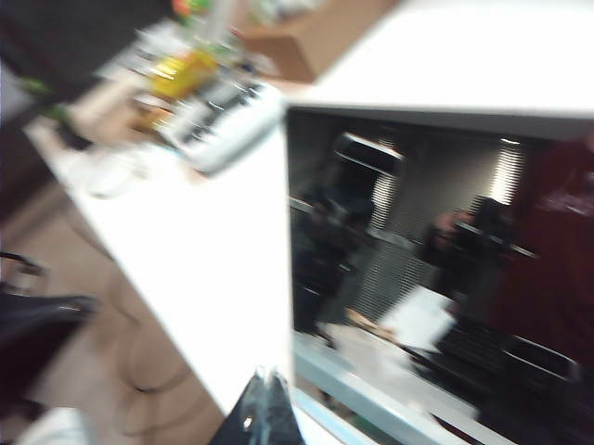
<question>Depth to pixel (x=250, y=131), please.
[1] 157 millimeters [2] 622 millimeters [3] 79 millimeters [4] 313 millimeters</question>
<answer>[2]</answer>
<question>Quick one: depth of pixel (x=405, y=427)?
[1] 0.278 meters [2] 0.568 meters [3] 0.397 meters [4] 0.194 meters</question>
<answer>[1]</answer>
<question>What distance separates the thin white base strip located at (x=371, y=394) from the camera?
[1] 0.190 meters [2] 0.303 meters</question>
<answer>[2]</answer>
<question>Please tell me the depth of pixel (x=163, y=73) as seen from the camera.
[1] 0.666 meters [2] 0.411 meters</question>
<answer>[1]</answer>
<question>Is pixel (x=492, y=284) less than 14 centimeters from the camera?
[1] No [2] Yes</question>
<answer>[1]</answer>
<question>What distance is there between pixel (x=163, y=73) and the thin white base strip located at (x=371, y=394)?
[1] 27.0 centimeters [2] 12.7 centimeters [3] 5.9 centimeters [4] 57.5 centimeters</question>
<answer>[4]</answer>
